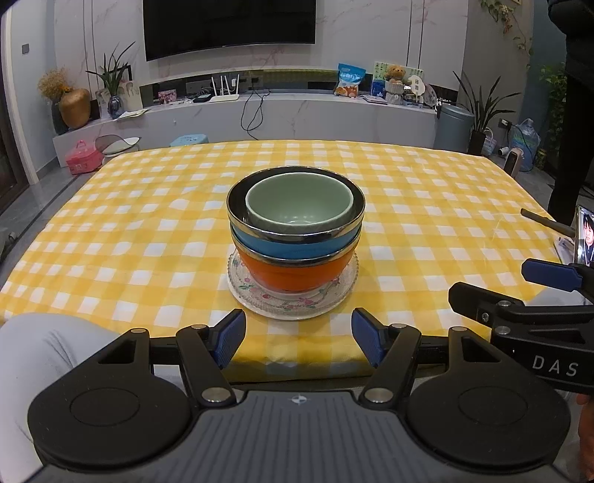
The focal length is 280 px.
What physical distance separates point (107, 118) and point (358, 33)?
78.07 inches

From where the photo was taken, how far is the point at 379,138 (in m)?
1.746

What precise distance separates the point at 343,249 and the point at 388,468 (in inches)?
7.80

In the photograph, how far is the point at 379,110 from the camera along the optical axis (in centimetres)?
161.4

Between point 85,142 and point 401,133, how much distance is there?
7.575ft

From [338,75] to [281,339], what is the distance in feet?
6.453

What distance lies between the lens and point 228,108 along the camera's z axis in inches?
62.93

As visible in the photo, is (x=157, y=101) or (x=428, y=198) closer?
(x=428, y=198)

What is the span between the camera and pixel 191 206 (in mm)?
438

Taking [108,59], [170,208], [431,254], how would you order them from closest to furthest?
1. [431,254]
2. [170,208]
3. [108,59]

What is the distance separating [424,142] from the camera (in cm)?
174.2

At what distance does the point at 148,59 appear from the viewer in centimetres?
142.5

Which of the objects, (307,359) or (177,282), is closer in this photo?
(307,359)

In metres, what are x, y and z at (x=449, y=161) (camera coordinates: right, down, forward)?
(0.406, -0.230, 0.634)

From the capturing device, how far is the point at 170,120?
63.54 inches

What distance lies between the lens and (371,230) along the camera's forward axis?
39.3 cm

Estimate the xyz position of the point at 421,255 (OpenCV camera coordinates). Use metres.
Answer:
(0.172, 0.010, 0.355)

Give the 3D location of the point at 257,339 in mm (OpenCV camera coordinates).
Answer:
(-39, 89, 259)

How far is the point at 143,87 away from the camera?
1642 mm

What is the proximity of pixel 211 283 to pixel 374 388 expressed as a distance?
277mm

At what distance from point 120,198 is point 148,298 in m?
0.296

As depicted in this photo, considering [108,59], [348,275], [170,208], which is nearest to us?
[348,275]
